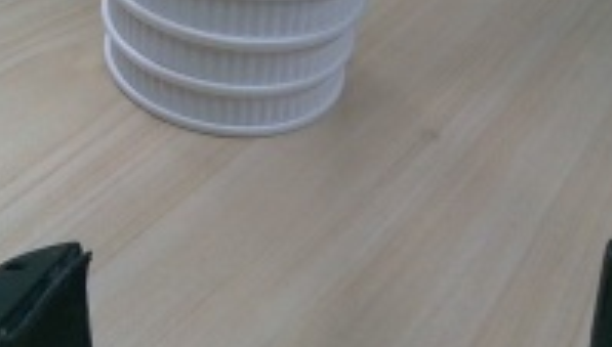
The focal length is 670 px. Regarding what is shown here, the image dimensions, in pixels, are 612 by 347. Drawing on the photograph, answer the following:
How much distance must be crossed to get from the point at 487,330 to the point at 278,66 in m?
0.088

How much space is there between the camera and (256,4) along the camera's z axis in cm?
16.8

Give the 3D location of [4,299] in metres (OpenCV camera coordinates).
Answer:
(-0.035, 0.015, 0.075)

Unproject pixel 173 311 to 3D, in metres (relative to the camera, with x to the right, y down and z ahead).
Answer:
(-0.030, 0.032, 0.150)

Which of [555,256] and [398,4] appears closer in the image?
[555,256]

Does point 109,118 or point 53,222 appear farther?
point 109,118

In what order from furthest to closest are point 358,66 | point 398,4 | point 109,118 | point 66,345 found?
point 398,4, point 358,66, point 109,118, point 66,345

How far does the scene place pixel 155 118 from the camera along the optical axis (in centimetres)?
19.6

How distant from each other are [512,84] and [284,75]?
10.0 cm

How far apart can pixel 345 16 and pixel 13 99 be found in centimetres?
9.8

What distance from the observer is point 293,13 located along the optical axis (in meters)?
0.173

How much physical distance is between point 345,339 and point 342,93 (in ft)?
0.311

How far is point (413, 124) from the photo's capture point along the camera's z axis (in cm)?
21.8

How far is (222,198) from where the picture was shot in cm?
17.8

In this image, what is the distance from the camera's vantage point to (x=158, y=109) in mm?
193

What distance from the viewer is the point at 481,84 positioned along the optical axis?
24.3cm

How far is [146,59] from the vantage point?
7.30 inches

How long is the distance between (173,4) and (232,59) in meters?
0.020

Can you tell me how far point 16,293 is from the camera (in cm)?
7.6

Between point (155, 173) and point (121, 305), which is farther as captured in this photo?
point (155, 173)

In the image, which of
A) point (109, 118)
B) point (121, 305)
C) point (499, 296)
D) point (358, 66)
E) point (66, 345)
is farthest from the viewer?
point (358, 66)

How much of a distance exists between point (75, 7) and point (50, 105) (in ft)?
0.175

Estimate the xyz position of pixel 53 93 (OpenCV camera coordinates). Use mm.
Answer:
(-75, -24, 196)
